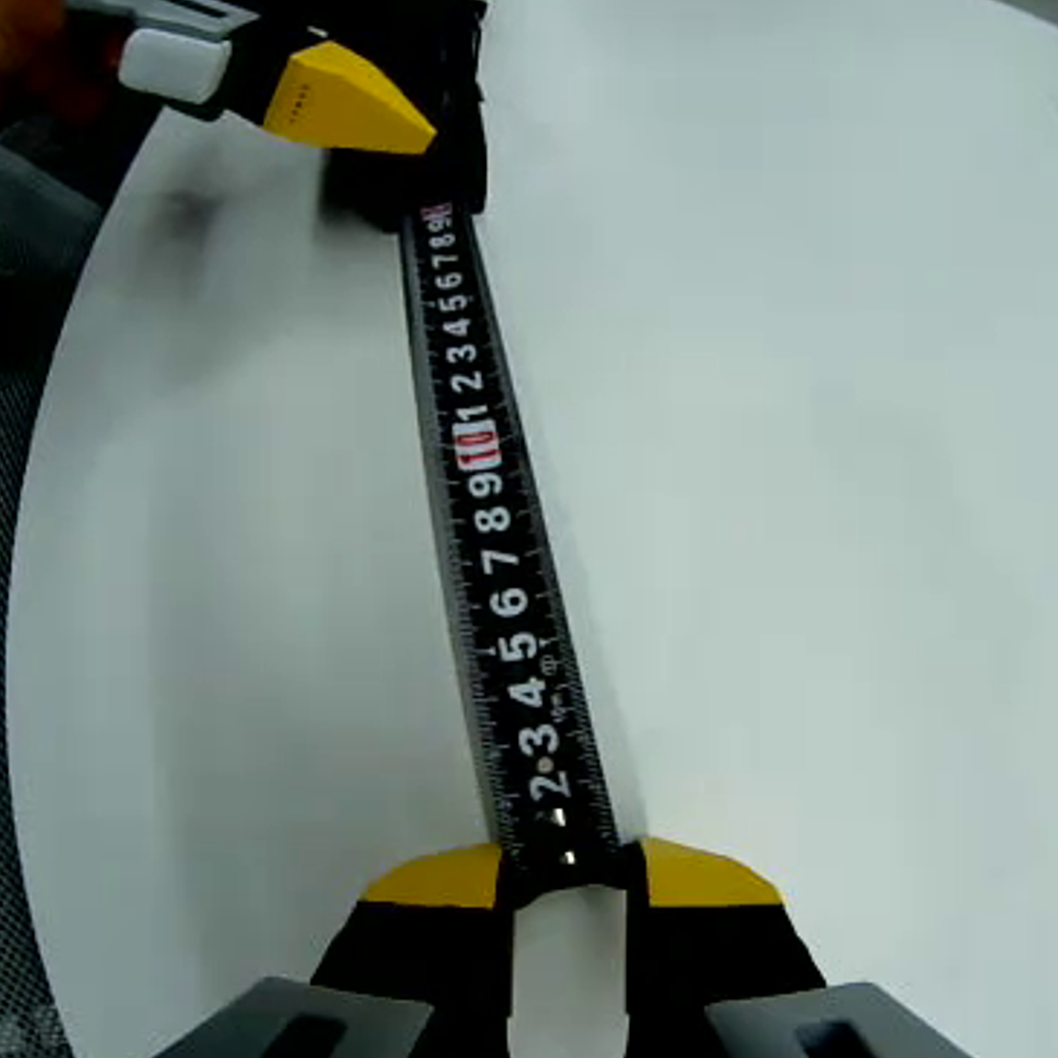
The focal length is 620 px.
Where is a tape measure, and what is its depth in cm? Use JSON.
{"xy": [523, 691], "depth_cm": 11.7}
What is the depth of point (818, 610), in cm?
14.3
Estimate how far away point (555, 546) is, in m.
0.150
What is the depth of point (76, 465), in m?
0.167
